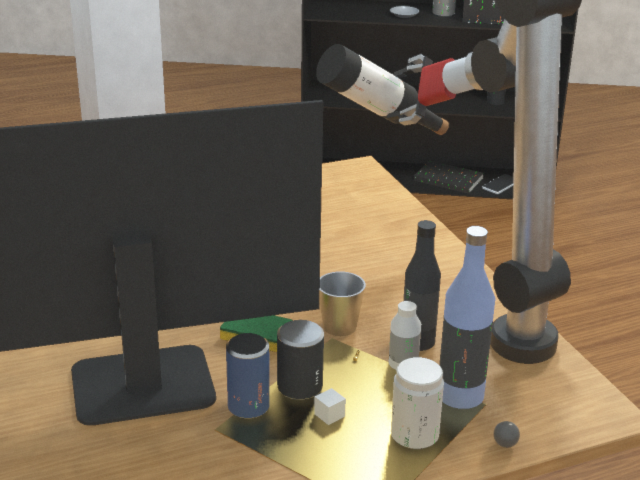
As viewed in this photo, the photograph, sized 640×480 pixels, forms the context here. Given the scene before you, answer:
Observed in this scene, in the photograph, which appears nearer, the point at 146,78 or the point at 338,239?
the point at 338,239

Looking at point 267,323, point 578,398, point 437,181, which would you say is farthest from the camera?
point 437,181

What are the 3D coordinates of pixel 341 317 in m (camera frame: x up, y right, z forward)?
(-0.134, 0.037, 1.835)

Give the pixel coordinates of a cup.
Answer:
(341,302)

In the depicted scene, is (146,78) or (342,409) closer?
(342,409)

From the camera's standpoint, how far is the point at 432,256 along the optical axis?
69.20 inches

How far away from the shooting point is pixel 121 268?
1.580 metres

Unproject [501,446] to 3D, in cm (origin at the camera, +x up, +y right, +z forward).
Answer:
(-31.1, 27.4, 160.4)

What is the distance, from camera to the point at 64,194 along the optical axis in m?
1.528

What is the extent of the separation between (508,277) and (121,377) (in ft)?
2.149

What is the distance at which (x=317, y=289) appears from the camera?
1.724m

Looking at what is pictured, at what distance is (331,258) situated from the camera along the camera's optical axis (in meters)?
2.096

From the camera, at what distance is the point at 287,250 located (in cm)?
167.3

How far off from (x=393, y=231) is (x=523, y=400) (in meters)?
0.584

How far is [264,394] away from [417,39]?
2.267 metres

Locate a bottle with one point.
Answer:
(424, 283)

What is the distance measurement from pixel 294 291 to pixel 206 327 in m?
0.240

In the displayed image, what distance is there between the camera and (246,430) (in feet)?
5.358

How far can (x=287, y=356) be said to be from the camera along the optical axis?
5.450ft
